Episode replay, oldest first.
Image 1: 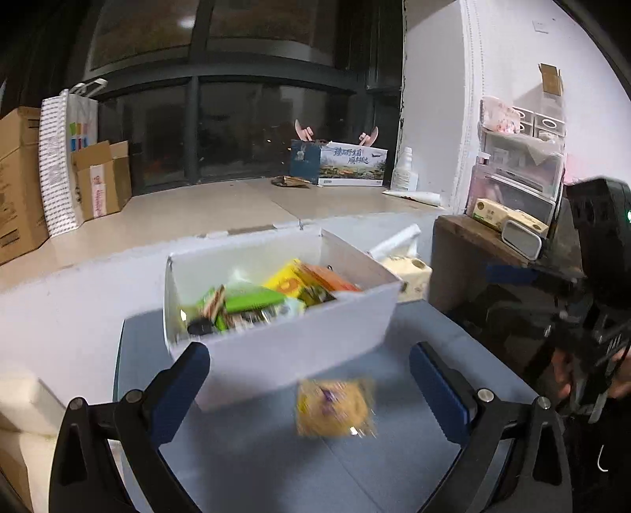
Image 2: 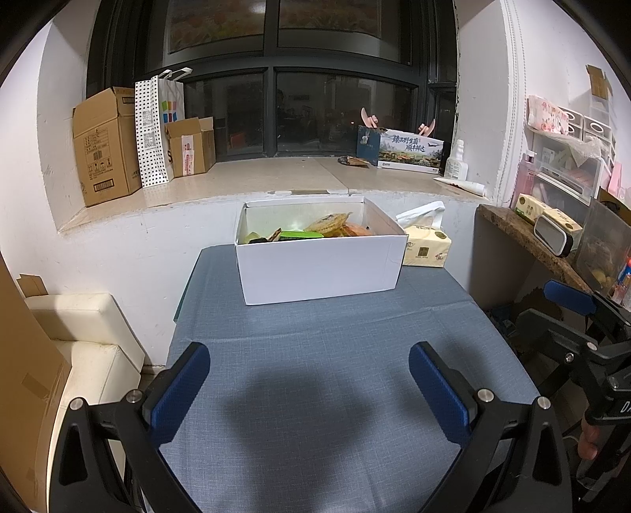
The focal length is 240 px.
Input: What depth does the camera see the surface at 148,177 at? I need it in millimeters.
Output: 658 millimeters
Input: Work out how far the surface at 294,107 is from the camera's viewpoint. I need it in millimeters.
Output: 878 millimeters
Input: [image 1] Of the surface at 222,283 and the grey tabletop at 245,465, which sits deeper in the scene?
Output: The surface at 222,283
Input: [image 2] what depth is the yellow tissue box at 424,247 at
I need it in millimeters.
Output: 492 millimeters
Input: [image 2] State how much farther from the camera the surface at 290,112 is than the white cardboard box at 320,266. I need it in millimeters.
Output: 499 millimeters
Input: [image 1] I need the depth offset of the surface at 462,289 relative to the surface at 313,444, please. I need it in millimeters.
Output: 842 millimeters
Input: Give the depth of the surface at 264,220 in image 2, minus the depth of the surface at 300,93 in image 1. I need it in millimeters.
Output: -267 millimeters
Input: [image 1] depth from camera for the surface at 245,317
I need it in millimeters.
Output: 295 millimeters
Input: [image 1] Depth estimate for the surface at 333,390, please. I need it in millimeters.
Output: 270 millimeters
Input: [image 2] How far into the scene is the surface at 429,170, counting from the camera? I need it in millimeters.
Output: 870 millimeters
